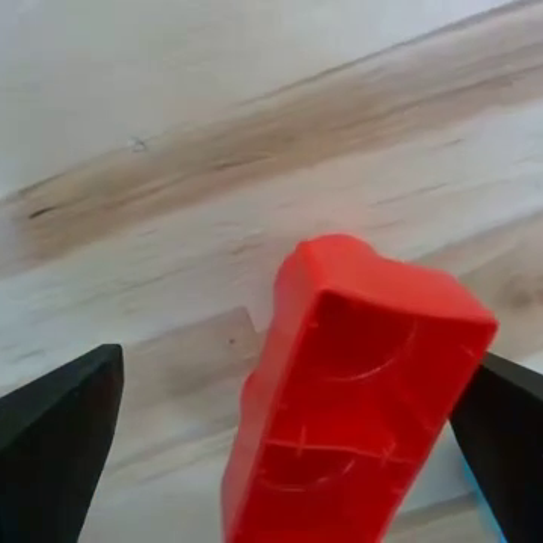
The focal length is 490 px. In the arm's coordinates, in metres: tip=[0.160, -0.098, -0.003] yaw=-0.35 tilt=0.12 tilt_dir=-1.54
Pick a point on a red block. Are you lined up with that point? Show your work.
Red block: at (356, 394)
Spot straight below the gripper: (284, 361)
Offset right in the image ≈ 0.009 m
Offset up in the image ≈ 0.011 m, ignoring height (the point only appears below the landing spot because of the viewpoint)
Image right, in the arm's axes = (cos(yaw), sin(yaw)) = (cos(-0.35), sin(-0.35)) = (0.939, -0.343)
Image up, in the arm's axes = (-sin(yaw), cos(yaw)) = (0.343, 0.939)
Move = offset right × image right + offset up × image up = 0.009 × (0.939, -0.343) + 0.011 × (0.343, 0.939) = (0.012, 0.007) m
Target = tip + move = (0.160, -0.098) + (0.012, 0.007) = (0.172, -0.091) m
Length of the move = √(0.012² + 0.007²) = 0.014 m
Lined up (within 0.02 m)? 0.014 < 0.02, so yes
